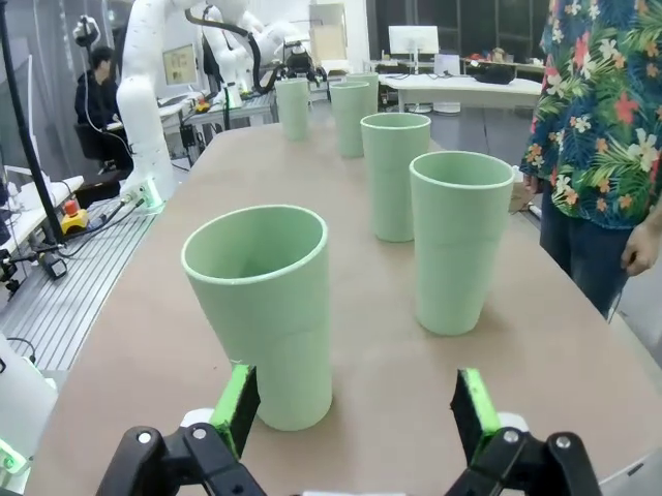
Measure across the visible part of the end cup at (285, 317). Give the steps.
Real size ≈ 7.5 cm
Edges: (207, 319), (329, 316)
Size in the image = √((329 - 207)² + (319 - 316)²) = 122 px
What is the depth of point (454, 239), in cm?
28.3
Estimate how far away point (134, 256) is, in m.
0.541
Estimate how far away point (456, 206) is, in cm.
26.4
